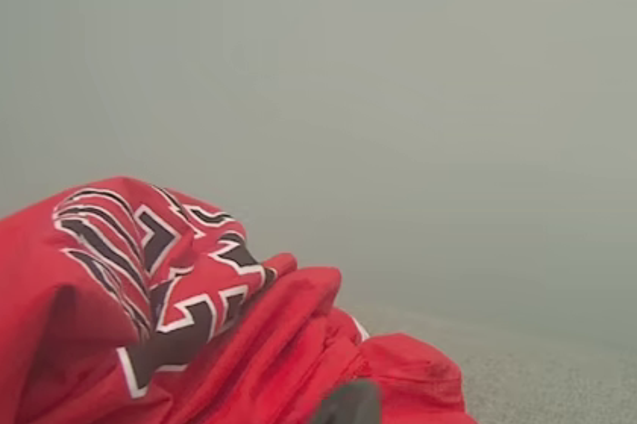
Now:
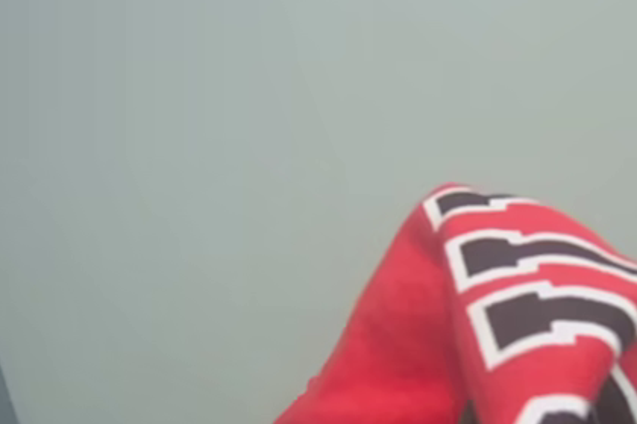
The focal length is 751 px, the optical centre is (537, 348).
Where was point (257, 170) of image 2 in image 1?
[158, 23]
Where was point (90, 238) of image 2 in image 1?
[16, 94]
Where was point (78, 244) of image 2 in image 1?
[5, 100]
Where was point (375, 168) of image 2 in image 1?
[255, 18]
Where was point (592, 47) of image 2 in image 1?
out of view
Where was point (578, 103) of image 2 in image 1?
out of view
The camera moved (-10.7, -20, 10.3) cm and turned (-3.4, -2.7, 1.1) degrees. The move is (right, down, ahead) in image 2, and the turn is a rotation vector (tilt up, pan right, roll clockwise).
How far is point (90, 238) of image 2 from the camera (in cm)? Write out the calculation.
In image 1: (16, 94)
Lens distortion: too large to triangulate
Estimated depth ~ 66.5 cm
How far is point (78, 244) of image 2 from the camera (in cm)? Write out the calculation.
In image 1: (5, 100)
Lens distortion: too large to triangulate
Estimated depth ~ 67.2 cm
